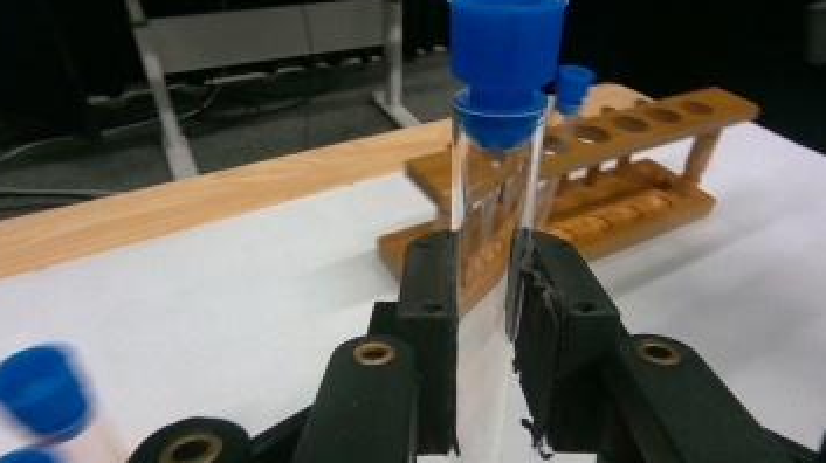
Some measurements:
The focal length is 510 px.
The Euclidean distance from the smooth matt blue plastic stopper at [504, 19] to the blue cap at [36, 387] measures 12 cm.
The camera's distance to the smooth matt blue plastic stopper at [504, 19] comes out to 6 cm.
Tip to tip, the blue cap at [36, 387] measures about 2 cm.
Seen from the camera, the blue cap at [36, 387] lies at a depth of 11 cm.
